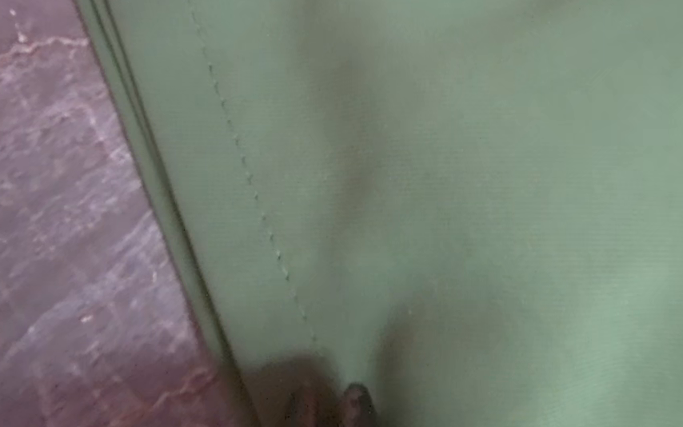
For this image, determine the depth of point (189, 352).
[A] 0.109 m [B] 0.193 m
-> [A] 0.109 m
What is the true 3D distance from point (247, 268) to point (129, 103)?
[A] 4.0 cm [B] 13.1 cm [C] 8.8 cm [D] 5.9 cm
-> [A] 4.0 cm
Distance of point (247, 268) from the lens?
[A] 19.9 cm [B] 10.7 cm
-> [B] 10.7 cm
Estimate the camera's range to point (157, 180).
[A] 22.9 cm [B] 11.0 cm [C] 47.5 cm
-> [B] 11.0 cm
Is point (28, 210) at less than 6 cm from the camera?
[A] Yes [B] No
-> [B] No
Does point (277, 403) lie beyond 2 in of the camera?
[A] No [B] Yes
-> [B] Yes
